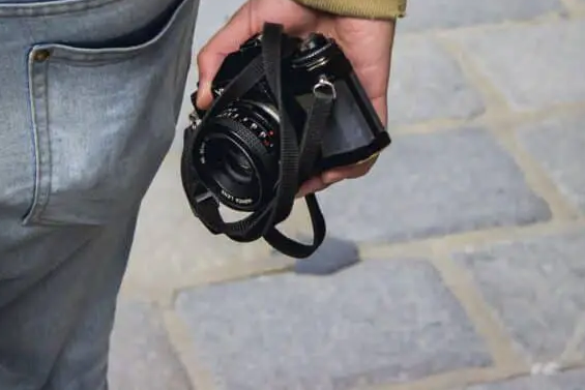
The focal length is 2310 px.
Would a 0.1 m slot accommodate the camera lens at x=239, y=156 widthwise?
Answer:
Yes
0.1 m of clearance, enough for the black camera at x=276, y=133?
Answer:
No
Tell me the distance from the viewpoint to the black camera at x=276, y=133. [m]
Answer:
1.5
